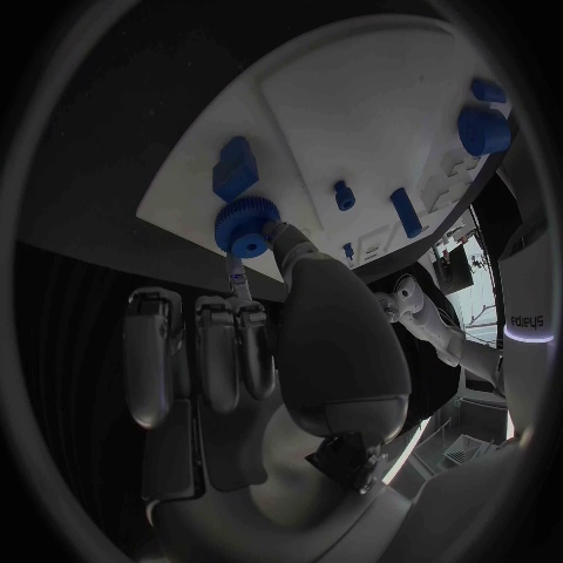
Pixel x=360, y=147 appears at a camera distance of 7.5 cm.
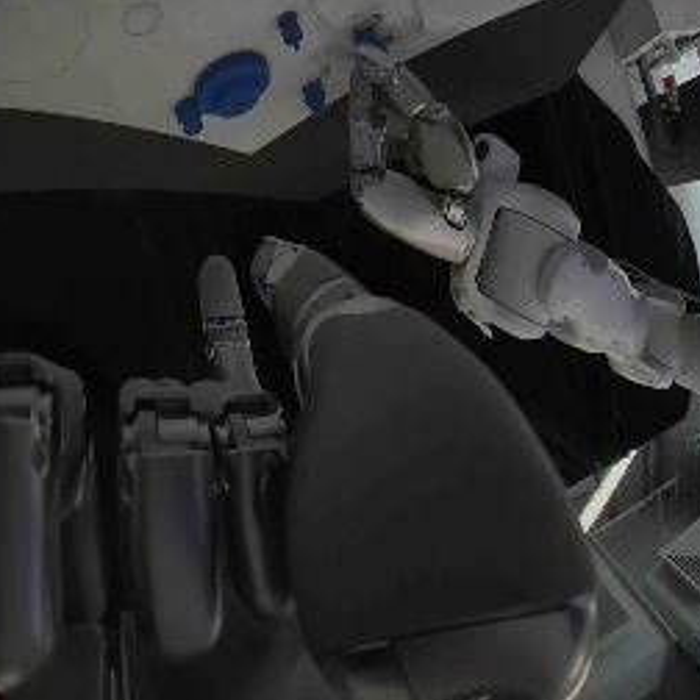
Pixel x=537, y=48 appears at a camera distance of 40.9 cm.
